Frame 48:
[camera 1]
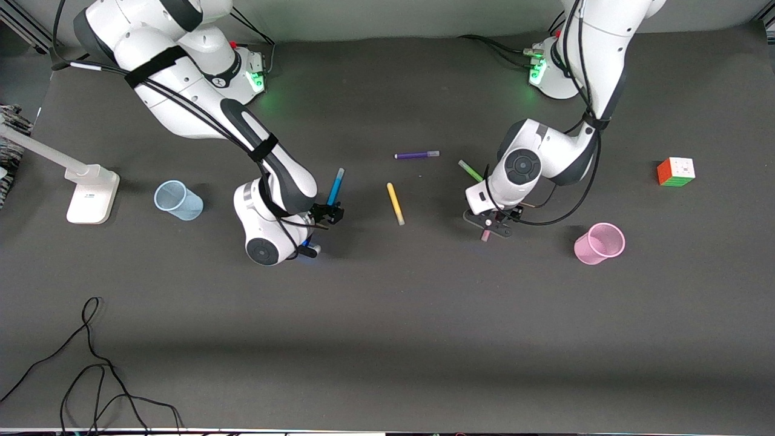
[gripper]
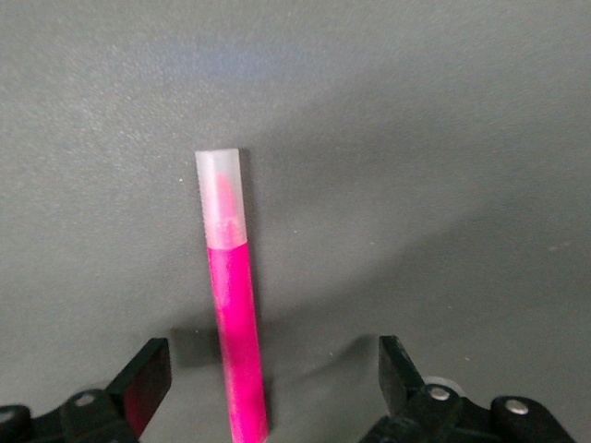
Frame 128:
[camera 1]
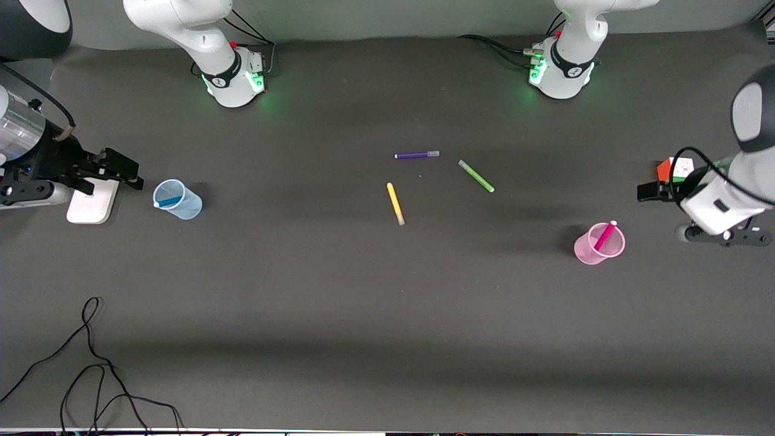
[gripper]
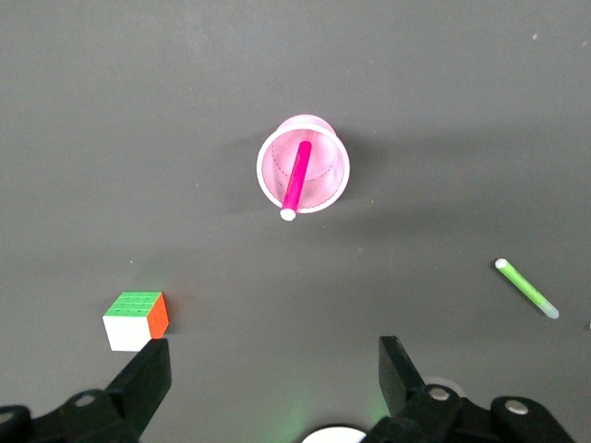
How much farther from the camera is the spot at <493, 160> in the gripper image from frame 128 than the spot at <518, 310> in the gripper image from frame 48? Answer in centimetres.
27.6
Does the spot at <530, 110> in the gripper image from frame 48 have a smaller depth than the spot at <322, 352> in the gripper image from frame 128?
Yes.
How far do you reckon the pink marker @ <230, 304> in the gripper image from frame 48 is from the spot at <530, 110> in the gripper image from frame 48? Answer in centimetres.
13.9
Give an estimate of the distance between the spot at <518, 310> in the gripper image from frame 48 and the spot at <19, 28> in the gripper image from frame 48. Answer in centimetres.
22.4
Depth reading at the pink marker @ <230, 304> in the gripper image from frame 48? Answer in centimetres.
14.1
